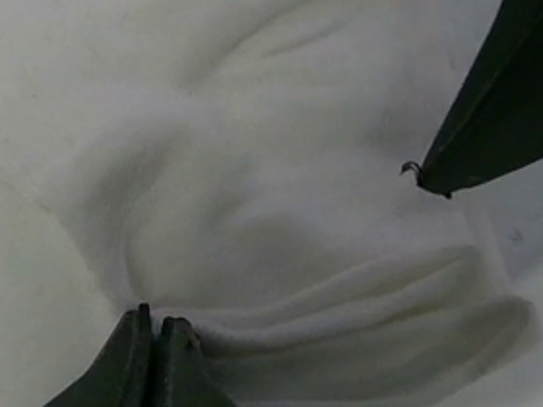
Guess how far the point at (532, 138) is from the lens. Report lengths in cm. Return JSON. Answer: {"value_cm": 13.4}
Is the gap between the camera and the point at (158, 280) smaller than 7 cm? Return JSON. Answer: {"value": false}
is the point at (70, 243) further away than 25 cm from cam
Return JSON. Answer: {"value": false}
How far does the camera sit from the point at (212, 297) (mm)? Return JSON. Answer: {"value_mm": 162}
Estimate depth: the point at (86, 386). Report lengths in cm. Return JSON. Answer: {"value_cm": 10.2}
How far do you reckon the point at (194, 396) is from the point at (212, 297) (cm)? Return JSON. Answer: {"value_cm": 6.3}
